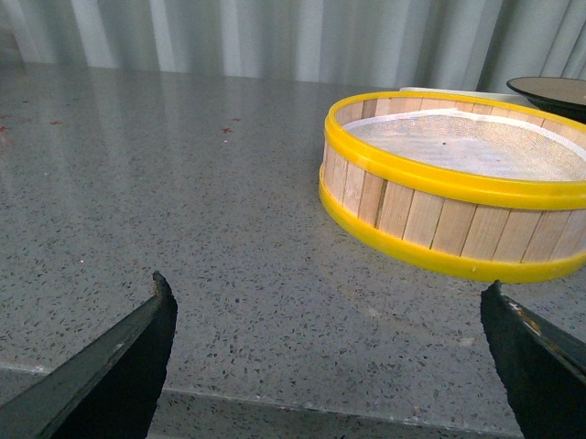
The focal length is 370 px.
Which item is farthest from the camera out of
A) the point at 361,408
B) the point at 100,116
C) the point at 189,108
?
the point at 189,108

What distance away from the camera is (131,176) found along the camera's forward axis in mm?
332

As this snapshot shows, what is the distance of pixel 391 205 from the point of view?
0.229 m

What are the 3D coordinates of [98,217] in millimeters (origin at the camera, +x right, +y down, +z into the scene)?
(-144, -6, 270)

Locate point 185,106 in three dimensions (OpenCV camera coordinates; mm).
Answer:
(-161, -177, 546)

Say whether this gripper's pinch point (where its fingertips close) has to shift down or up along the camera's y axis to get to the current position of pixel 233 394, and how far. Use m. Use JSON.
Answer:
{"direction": "down", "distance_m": 0.051}

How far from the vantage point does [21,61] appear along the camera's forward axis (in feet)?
2.651

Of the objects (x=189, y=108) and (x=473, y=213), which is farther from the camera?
(x=189, y=108)

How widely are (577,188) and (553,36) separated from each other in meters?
0.640

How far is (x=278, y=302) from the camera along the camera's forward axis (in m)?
0.202

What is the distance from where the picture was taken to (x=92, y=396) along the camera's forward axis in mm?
64

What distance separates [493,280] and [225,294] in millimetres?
162

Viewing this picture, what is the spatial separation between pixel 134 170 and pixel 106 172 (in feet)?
0.078

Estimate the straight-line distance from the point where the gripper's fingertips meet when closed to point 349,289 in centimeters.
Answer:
11.6

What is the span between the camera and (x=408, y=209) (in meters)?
0.222

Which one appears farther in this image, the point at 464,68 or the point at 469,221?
the point at 464,68

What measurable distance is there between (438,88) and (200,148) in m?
0.550

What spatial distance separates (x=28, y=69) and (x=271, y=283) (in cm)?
82.5

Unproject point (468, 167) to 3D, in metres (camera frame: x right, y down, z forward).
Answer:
(0.151, -0.049, 0.312)

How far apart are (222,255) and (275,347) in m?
0.080

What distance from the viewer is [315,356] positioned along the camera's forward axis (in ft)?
0.568

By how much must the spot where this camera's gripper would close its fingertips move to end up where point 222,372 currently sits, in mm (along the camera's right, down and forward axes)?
(-41, 45, 62)

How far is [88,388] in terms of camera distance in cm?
6.4

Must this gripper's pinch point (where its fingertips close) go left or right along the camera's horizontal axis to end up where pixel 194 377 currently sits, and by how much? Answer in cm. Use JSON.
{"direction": "left", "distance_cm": 5.2}

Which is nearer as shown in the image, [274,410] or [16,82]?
[274,410]

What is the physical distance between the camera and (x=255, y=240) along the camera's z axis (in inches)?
9.95

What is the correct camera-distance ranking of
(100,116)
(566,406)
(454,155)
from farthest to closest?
(100,116), (454,155), (566,406)
